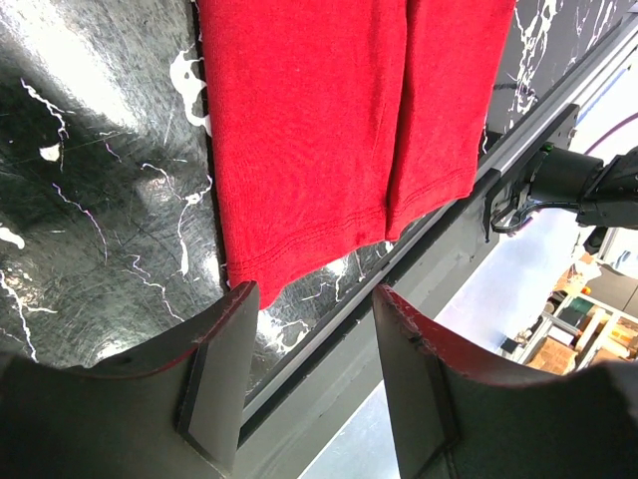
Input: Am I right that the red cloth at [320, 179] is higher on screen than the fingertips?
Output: yes
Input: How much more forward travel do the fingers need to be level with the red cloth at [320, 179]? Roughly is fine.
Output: 0.09 m
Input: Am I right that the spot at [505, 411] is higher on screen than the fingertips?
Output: no
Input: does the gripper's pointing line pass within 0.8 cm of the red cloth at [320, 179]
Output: no
